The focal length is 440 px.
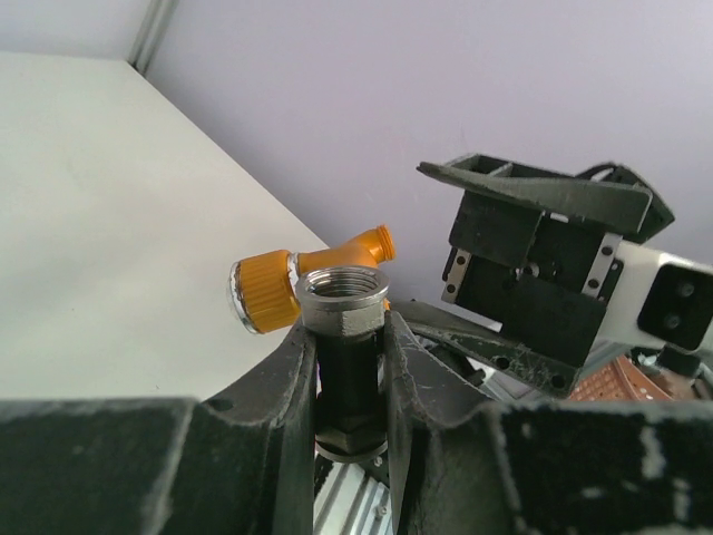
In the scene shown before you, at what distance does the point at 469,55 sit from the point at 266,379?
0.717 metres

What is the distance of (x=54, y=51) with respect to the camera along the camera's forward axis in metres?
0.690

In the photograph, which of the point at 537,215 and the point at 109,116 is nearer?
the point at 537,215

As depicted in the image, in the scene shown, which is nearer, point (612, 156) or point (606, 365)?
point (612, 156)

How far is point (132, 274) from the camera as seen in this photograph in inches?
19.66

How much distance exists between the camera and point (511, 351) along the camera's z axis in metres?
0.245

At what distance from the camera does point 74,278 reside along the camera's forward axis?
1.477 ft

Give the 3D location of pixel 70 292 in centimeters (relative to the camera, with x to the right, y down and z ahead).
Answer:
(-29.4, 2.5, 43.7)

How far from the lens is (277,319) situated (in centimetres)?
20.8

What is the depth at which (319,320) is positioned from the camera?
0.119m

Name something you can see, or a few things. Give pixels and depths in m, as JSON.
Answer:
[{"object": "grey metal threaded fitting", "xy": [343, 299], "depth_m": 0.116}, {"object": "orange tap", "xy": [269, 292], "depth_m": 0.202}]

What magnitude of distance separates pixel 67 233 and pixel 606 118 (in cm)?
74.6

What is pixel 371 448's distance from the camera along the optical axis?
0.424 feet

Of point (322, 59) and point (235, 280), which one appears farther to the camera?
point (322, 59)

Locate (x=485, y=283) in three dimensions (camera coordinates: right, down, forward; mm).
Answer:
(81, 10, 280)

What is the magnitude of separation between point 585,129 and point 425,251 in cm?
32.9

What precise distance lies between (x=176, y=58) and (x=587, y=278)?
0.866m

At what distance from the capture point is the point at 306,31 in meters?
0.743
